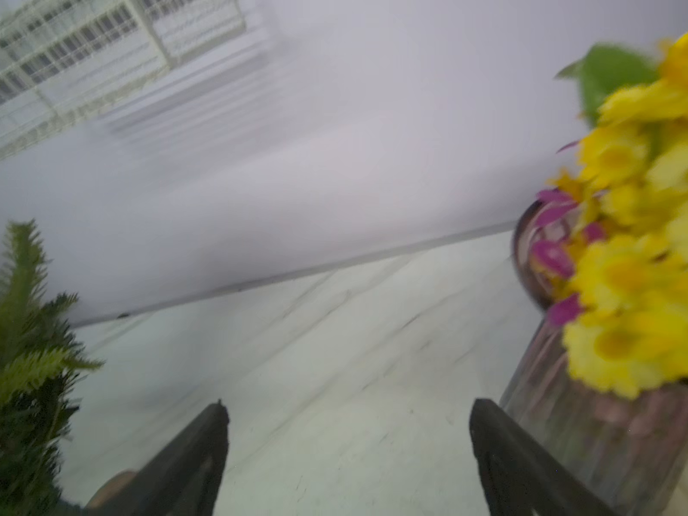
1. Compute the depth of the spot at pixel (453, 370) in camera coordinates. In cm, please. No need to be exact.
About 31 cm
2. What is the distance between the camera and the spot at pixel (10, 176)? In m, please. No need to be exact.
About 0.44 m
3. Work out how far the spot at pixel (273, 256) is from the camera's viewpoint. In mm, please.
About 517 mm
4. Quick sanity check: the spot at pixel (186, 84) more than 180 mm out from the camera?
Yes
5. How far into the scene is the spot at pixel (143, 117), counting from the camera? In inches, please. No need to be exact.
About 15 in
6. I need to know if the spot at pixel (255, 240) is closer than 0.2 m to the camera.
No
